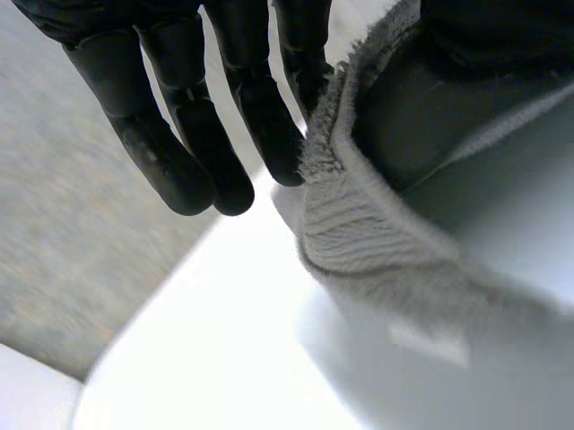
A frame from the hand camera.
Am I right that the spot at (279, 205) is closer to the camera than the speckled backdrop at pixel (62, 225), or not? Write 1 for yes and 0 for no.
1
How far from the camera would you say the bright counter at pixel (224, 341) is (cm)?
That's 32.4 centimeters.
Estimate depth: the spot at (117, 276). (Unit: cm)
Looks like 59.5 centimeters.
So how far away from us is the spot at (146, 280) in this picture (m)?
It's 0.613 meters away.
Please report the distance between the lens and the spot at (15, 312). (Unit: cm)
Close to 54.9 centimeters.
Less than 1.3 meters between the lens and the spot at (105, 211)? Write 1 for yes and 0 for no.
1
